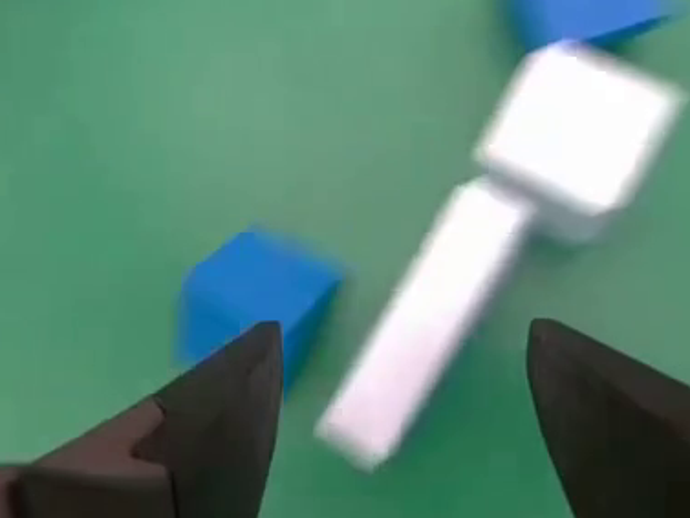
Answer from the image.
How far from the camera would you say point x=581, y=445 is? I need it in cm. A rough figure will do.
9 cm
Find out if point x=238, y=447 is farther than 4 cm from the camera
yep
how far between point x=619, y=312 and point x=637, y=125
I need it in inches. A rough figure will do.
2 in
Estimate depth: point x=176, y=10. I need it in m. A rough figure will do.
0.18 m
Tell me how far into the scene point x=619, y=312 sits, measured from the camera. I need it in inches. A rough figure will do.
5 in
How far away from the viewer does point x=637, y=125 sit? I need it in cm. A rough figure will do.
12 cm
